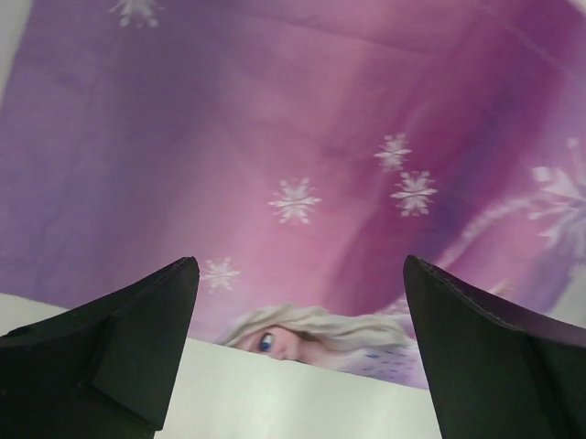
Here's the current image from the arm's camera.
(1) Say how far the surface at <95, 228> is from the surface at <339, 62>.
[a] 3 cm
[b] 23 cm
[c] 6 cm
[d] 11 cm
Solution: b
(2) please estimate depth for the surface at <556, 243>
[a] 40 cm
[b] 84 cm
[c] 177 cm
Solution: a
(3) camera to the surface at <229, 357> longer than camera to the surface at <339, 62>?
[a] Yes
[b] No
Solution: a
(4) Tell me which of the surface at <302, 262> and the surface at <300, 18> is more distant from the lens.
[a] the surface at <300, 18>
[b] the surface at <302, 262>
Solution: b
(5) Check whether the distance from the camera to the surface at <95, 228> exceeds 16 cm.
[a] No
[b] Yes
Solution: b
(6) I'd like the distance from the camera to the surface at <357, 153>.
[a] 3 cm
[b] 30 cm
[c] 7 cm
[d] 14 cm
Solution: b
